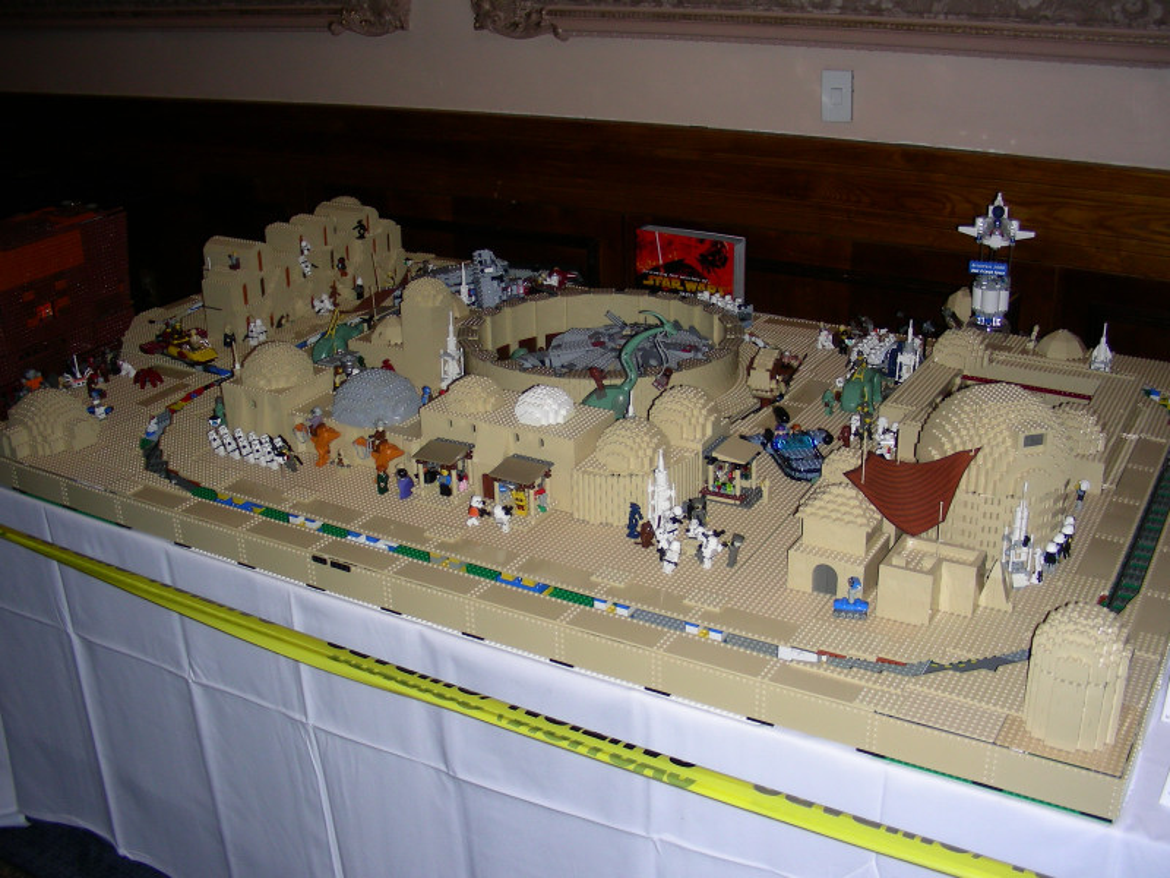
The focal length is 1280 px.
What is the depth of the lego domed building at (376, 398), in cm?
196.9
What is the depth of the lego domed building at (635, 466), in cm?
174.7
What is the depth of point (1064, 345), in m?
2.201
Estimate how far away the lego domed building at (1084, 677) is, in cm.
125.9
